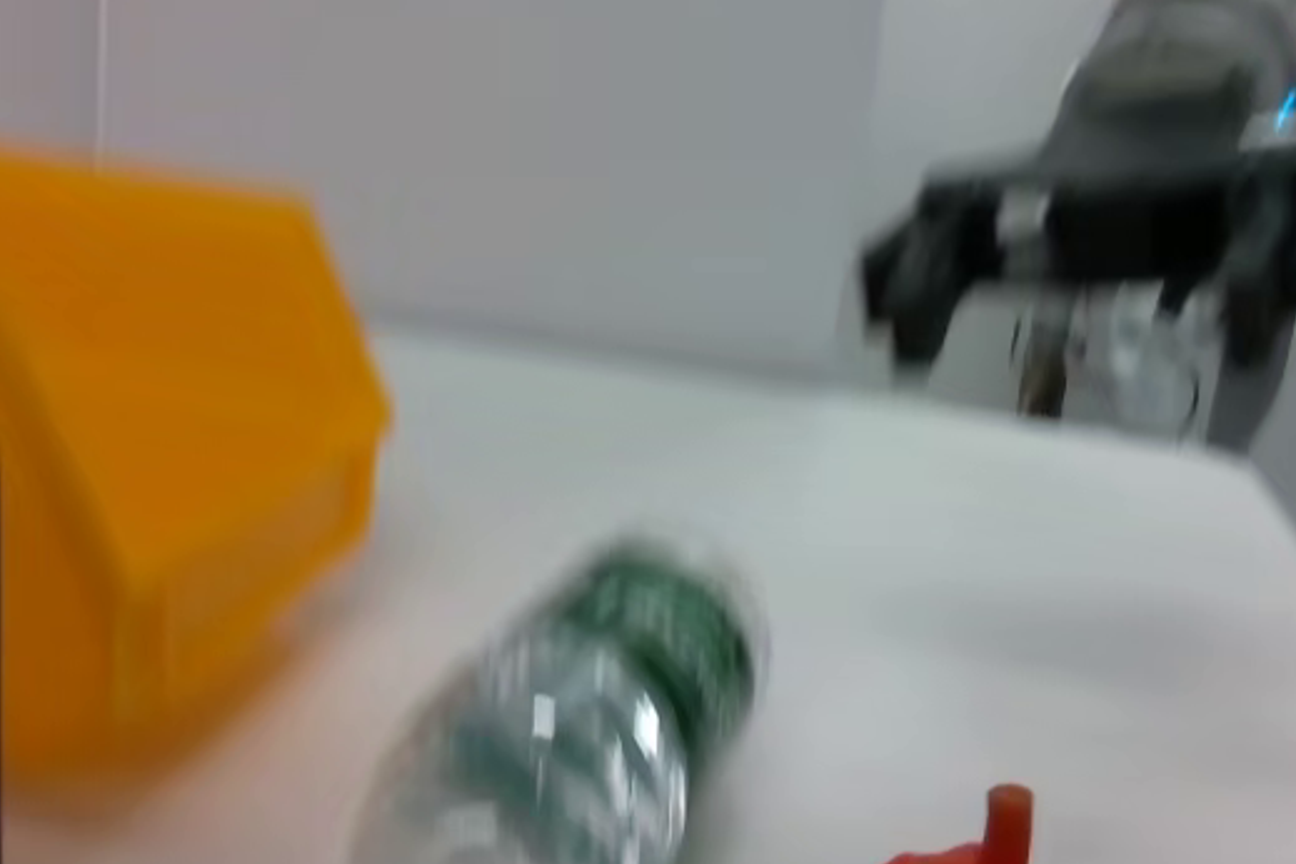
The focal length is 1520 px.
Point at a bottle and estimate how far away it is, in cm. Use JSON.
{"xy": [545, 777], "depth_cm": 29.8}
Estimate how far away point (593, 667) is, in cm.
32.9
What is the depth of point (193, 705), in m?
0.411
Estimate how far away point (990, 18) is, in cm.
230.1
